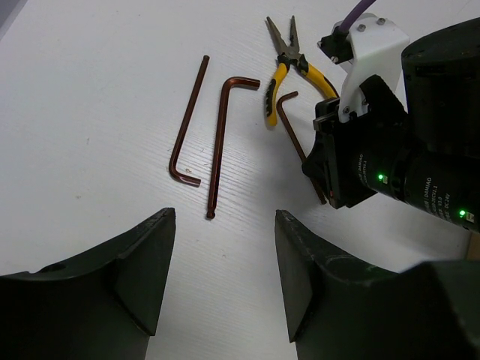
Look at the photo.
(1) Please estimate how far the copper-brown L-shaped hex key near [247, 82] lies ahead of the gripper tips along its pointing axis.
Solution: About 24.3 cm.
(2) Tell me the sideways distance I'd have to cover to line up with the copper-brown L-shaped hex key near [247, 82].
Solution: Should be 2.0 cm to the right.
